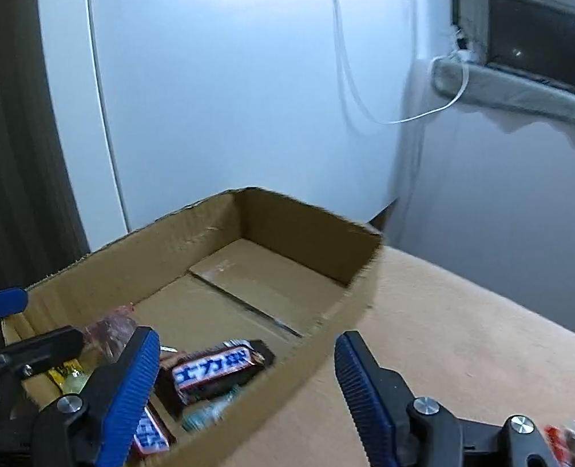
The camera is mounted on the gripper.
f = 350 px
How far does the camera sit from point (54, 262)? 0.342 m
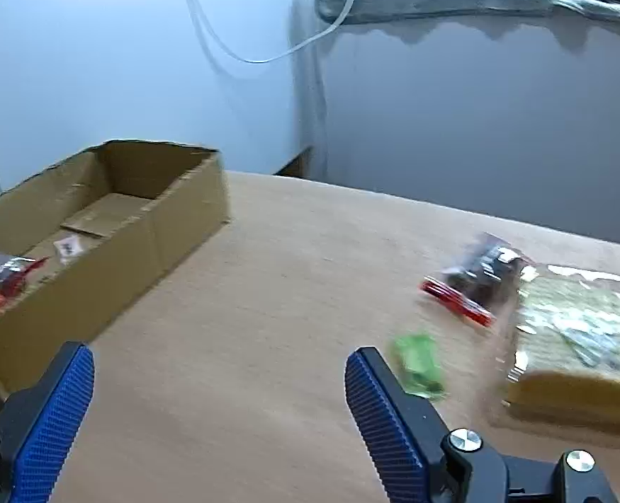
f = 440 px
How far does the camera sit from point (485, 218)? 0.359 m
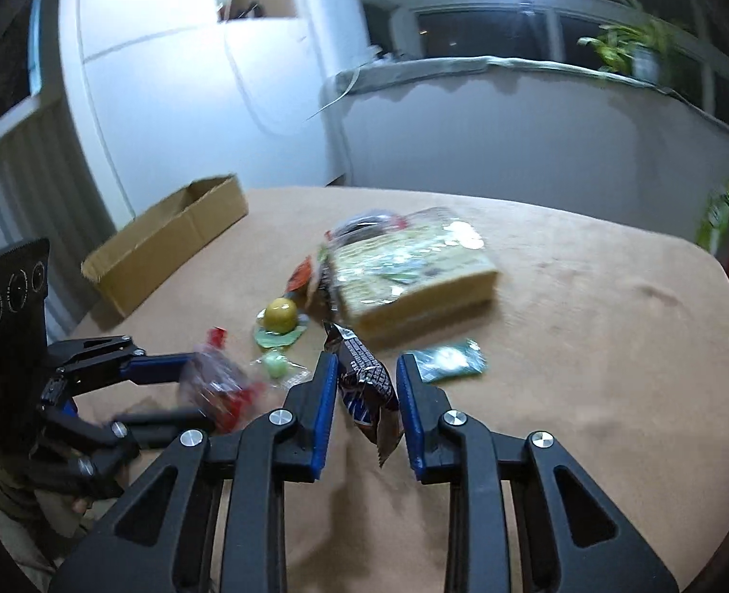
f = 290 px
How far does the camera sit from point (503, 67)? 0.454 m
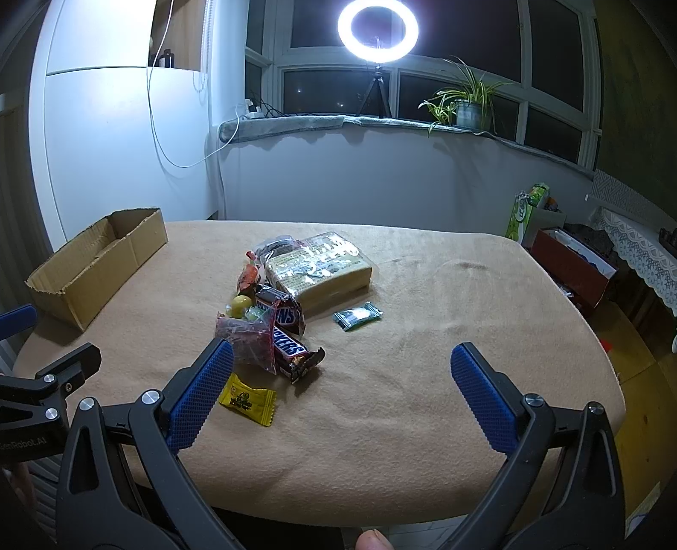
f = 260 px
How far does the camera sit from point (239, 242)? 0.402 m
